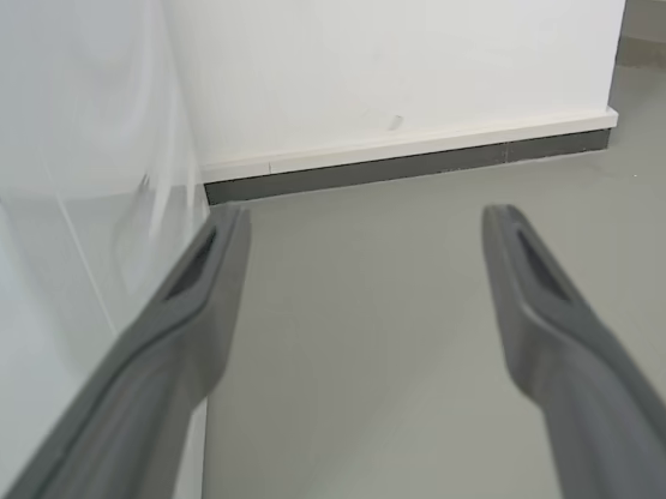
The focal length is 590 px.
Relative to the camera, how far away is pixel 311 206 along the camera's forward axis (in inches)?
38.09

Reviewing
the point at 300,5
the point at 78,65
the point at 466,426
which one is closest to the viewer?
the point at 78,65

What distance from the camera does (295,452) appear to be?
64.2 centimetres

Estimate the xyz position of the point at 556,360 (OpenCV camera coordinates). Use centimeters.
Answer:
(3.2, 1.6, 8.7)

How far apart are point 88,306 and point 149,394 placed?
0.309 metres

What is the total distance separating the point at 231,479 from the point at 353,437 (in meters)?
0.130

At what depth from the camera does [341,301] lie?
798 mm

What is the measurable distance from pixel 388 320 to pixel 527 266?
67.2cm

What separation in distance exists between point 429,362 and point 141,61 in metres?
0.457

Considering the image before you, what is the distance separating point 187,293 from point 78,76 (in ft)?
1.139

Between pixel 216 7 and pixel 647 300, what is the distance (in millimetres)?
693

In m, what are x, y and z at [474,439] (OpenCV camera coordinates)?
(0.146, 0.195, 0.632)

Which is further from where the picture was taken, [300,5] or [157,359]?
[300,5]

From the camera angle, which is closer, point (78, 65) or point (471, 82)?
point (78, 65)

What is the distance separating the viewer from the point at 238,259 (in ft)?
0.347

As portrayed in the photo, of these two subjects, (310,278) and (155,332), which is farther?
(310,278)

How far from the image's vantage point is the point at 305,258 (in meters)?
0.870

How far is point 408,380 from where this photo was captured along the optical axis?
27.37 inches

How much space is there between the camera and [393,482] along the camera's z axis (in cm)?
60.7

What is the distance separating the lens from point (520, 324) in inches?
3.68

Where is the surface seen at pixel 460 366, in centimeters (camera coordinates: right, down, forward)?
(14.7, 13.4, 70.1)

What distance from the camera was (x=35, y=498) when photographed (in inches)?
2.59

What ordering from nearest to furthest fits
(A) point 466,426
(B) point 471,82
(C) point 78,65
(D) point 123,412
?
(D) point 123,412
(C) point 78,65
(A) point 466,426
(B) point 471,82
